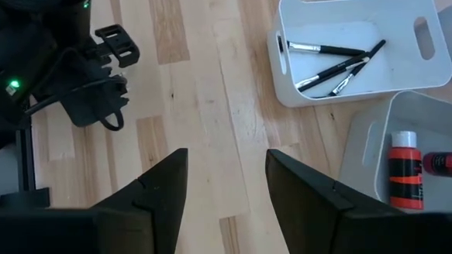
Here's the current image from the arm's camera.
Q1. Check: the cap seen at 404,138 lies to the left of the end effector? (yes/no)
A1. No.

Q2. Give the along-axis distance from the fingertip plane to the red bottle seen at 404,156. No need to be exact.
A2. 19 cm.

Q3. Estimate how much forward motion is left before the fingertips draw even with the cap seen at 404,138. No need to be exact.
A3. 21 cm.

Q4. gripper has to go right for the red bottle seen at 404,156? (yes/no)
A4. Yes.

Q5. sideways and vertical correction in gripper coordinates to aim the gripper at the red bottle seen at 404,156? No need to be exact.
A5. Right: 25 cm / down: 11 cm.

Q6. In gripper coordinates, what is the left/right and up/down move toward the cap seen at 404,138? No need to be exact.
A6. Right: 26 cm / down: 9 cm.

